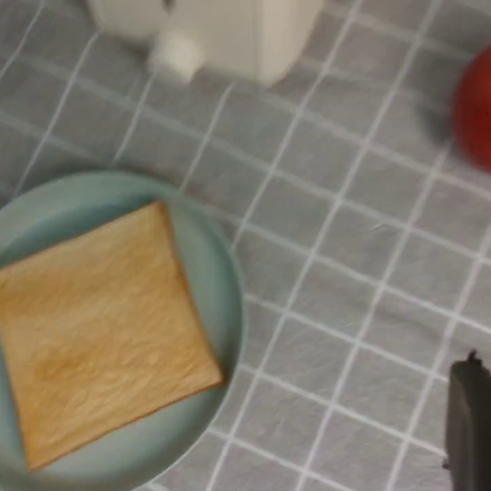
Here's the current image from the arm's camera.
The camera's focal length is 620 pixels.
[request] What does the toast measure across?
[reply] 10.9 centimeters.
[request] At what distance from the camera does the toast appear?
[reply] 34.7 centimeters.
